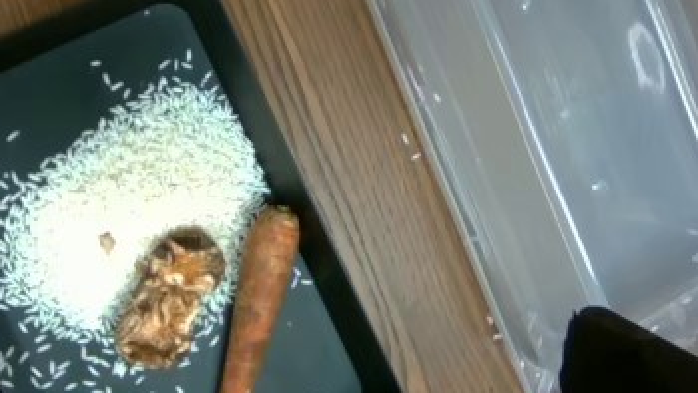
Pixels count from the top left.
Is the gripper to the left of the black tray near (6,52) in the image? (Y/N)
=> N
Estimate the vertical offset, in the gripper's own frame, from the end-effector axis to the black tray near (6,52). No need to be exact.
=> Shift 4 centimeters down.
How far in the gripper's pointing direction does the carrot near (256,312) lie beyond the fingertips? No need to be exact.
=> It's 18 centimeters.
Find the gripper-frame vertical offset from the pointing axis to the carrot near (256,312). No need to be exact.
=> The gripper should go 17 centimeters down.
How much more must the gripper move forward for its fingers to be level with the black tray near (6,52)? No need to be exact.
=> It's 22 centimeters.
